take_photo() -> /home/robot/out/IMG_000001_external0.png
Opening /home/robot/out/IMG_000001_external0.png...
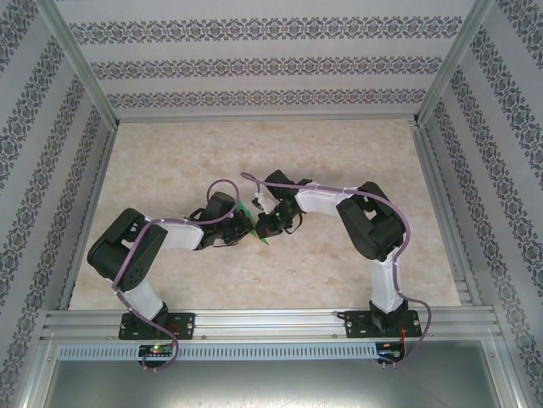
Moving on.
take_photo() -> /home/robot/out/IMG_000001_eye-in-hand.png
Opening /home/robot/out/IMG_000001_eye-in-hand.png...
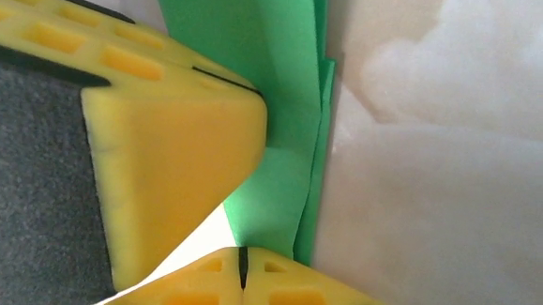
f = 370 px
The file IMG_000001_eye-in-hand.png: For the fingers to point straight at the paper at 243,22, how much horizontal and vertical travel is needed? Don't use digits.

Zero centimetres to the left / six centimetres up.

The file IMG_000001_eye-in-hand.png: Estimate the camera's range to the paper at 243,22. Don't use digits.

Eight centimetres.

